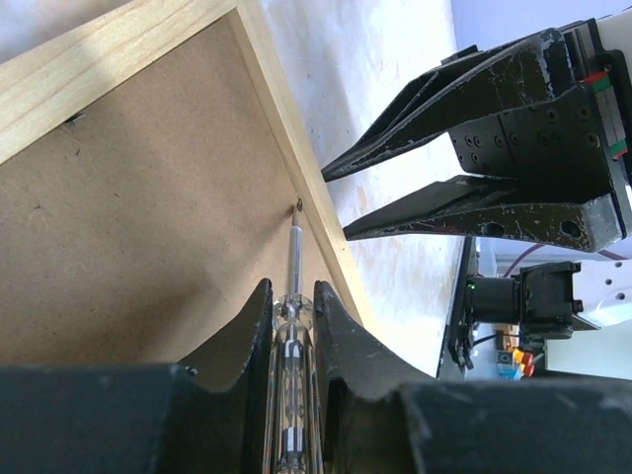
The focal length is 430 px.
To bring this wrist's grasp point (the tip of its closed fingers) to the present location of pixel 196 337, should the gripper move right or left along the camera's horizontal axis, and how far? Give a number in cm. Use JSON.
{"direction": "left", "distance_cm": 3.4}

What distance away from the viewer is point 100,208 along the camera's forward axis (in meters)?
0.112

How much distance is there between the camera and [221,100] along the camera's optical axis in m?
0.154

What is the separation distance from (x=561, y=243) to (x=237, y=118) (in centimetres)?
13.8

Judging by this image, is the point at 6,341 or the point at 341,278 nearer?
the point at 6,341

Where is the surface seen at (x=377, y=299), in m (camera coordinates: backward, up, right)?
(-0.320, -0.046, 0.045)

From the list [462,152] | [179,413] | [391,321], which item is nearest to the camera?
[179,413]

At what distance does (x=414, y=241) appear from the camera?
40.8 centimetres

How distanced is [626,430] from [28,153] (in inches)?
4.53

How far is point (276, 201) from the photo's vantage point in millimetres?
187

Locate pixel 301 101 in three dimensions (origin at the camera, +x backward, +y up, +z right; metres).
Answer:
(-0.223, 0.071, -0.008)

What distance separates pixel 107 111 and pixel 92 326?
5.8 centimetres

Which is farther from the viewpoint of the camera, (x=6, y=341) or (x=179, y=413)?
(x=6, y=341)

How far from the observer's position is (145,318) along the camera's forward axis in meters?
0.125

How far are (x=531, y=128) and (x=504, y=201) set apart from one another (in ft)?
0.104

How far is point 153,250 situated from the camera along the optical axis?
12.7 cm

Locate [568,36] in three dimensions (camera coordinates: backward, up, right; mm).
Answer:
(-148, 69, 86)

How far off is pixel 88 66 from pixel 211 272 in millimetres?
75

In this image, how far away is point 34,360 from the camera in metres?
0.096

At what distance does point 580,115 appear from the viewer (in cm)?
15.6

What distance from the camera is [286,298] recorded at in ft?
0.434

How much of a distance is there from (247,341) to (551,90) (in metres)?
0.131

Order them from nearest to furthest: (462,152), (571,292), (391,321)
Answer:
(462,152) → (391,321) → (571,292)

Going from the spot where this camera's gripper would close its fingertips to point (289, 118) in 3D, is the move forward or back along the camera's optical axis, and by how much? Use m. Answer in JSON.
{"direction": "forward", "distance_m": 0.035}

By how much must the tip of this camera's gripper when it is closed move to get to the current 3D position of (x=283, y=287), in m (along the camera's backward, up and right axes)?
(-0.044, -0.004, -0.007)

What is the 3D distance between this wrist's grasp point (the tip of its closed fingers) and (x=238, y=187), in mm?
47
